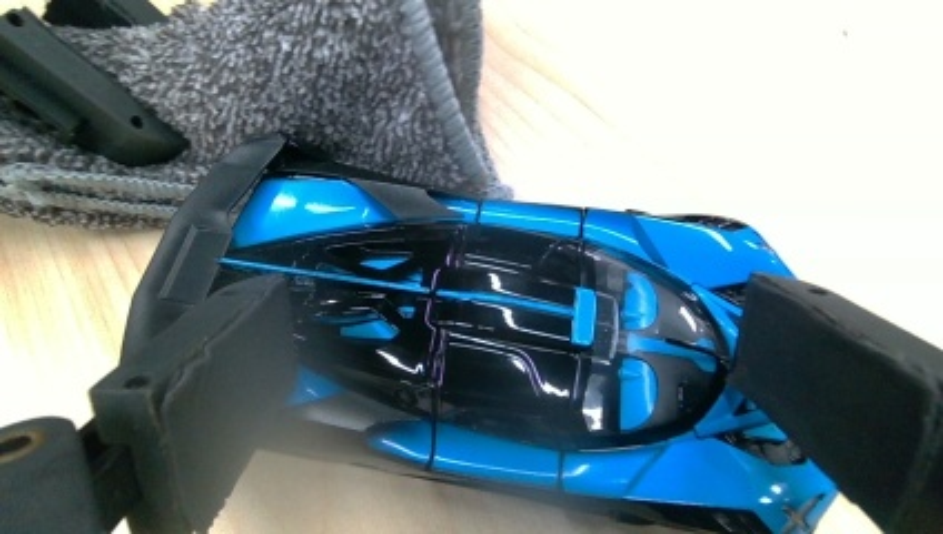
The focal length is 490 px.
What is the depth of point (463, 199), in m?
0.116
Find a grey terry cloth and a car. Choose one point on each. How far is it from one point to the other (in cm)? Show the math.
Grey terry cloth: at (345, 72), depth ~ 10.5 cm
Car: at (514, 330), depth ~ 9.1 cm
Difference across the image ~ 6.5 cm
Depth difference = 10.5 - 9.1 = 1.4 cm
Total distance = sqrt(difference across the image**2 + depth difference**2) = sqrt(6.5**2 + 1.4**2) = 6.6 cm
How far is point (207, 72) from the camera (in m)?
0.106
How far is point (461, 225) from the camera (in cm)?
10.5
